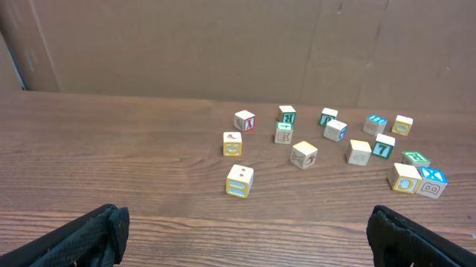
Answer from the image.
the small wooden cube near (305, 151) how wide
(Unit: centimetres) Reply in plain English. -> The breadth of the small wooden cube near (305, 151) is about 3.9 cm.
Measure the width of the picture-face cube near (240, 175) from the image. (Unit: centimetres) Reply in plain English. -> Side to side, the width of the picture-face cube near (240, 175) is about 3.3 cm.
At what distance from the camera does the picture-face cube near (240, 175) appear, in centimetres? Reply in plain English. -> The depth of the picture-face cube near (240, 175) is 32.6 cm.
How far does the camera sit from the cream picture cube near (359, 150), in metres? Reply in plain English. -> The distance from the camera to the cream picture cube near (359, 150) is 0.395 m.
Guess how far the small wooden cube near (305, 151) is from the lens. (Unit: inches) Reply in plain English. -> In camera coordinates, the small wooden cube near (305, 151) has a depth of 15.1 in.
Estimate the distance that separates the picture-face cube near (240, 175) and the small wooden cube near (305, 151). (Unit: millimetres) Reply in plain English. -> The direct distance between the picture-face cube near (240, 175) and the small wooden cube near (305, 151) works out to 121 mm.
